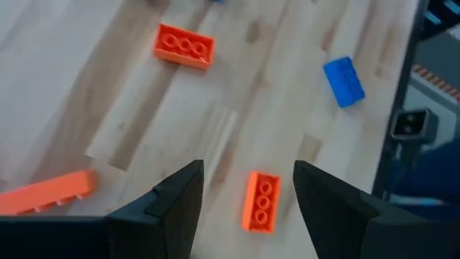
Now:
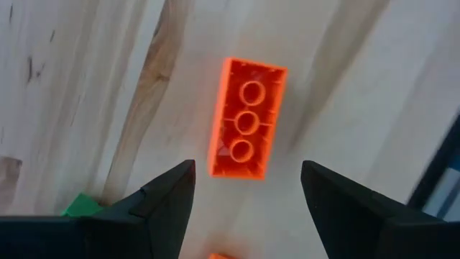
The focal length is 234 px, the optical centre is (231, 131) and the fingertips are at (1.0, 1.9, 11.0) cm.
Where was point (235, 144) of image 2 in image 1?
[258, 213]
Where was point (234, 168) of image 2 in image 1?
[258, 227]
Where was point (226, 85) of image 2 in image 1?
[255, 184]
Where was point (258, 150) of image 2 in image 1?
[269, 218]
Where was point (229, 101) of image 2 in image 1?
[256, 191]
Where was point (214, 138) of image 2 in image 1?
[249, 209]
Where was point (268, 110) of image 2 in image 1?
[273, 197]
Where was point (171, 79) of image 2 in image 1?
[225, 181]
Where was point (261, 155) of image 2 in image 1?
[270, 220]
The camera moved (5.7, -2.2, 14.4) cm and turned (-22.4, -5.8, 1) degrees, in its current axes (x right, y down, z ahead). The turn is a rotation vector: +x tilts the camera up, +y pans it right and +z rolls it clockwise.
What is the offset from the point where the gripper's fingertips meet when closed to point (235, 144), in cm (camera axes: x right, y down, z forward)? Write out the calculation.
Same point in image 1: (258, 213)
Lens distortion: small
With the camera's turn undone = (258, 213) rotated by (22.4, 5.8, -1) degrees = (281, 118)
Parallax in x = 281 - 235 = 46 px
Pixels from centre = 281 - 231 = 50 px
Depth = (focal length * move right - pixels from centre * move ahead) / parallax = (234 * 5.7 - 50 * 14.4) / 46 = (1333.8 - 720) / 46 = 613.8 / 46 = 13.3 cm
Right of the camera = (x - centre x) * depth / focal length = (235 - 231) * 13.3 / 234 = 0.2 cm
Down from the camera = (y - centre y) * depth / focal length = (144 - 131) * 13.3 / 234 = 0.7 cm
Offset = (right, down, depth) - fingertips = (0.2, 0.7, 13.3) - (1.0, 1.9, 11.0) = (-0.8, -1.2, 2.3) cm
Would closing now pinch that exact spot? no
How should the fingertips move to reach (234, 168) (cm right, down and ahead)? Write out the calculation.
Same point in image 1: (258, 227)
Lens distortion: small
With the camera's turn undone = (258, 227) rotated by (22.4, 5.8, -1) degrees = (280, 131)
Parallax in x = 280 - 234 = 46 px
Pixels from centre = 280 - 231 = 49 px
Depth = (focal length * move right - pixels from centre * move ahead) / parallax = (234 * 5.7 - 49 * 14.4) / 46 = (1333.8 - 705.6) / 46 = 628.2 / 46 = 13.7 cm
Right of the camera = (x - centre x) * depth / focal length = (234 - 231) * 13.7 / 234 = 0.2 cm
Down from the camera = (y - centre y) * depth / focal length = (168 - 131) * 13.7 / 234 = 2.2 cm
Offset = (right, down, depth) - fingertips = (0.2, 2.2, 13.7) - (1.0, 1.9, 11.0) = (-0.8, 0.3, 2.7) cm
Would closing now pinch that exact spot? no
